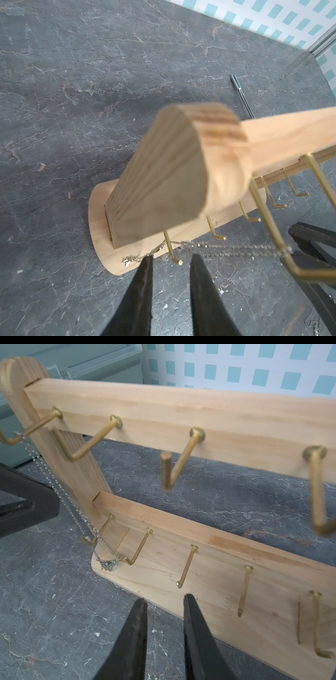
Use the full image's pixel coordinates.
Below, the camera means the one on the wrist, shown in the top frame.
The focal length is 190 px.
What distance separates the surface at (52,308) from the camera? 6.5 inches
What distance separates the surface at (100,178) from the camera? 8.5 inches
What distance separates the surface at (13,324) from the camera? 6.1 inches
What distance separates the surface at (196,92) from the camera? 12.7 inches
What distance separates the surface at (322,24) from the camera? 21.6 inches
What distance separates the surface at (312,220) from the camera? 12.8 inches
